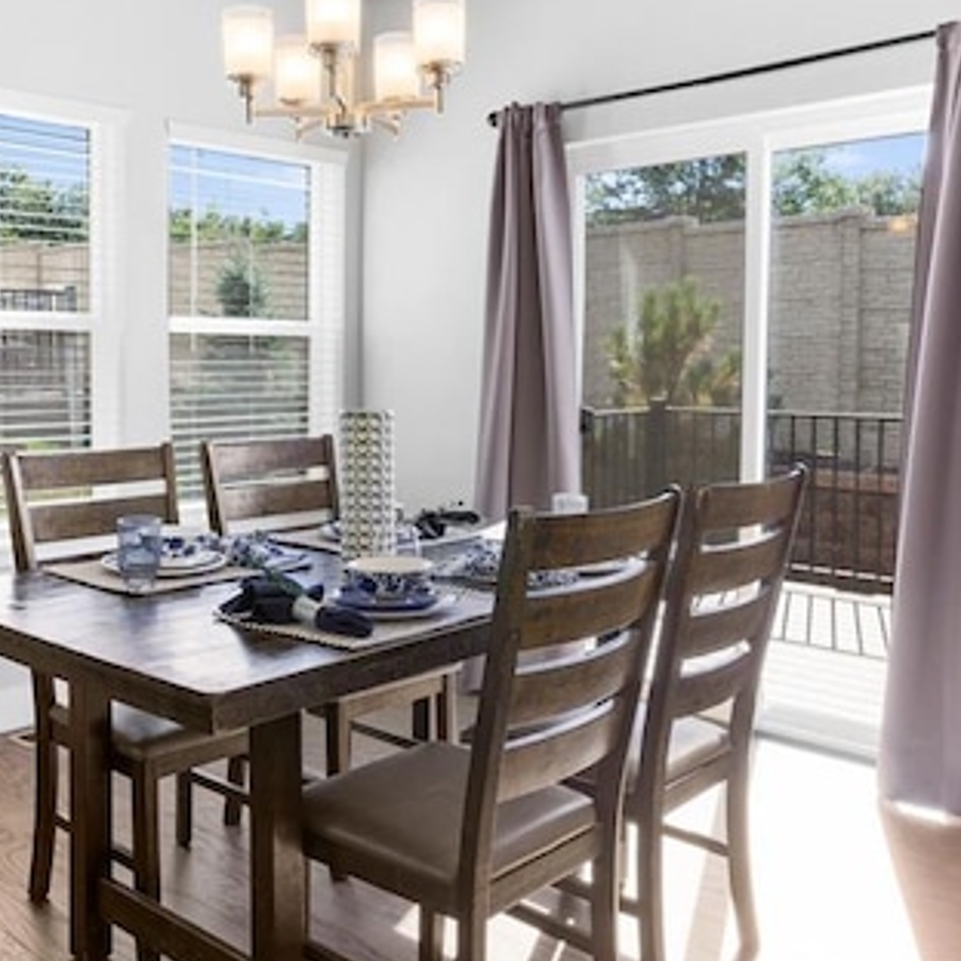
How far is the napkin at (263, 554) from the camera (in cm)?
245.7
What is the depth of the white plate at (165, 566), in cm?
231.9
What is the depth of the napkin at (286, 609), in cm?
192.1
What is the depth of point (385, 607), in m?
1.96
